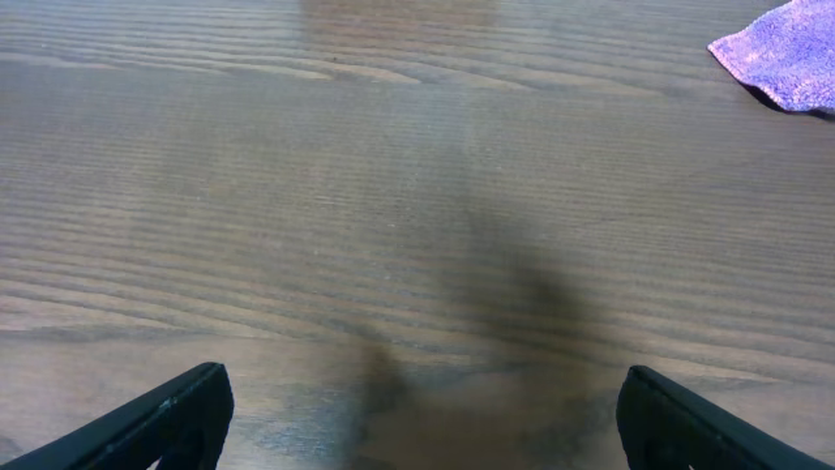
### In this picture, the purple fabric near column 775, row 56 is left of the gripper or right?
For the purple fabric near column 775, row 56, it's right.

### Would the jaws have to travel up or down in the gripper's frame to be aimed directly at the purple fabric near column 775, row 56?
Shift up.

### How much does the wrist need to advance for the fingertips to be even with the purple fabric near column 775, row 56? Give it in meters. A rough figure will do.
0.23 m ahead.

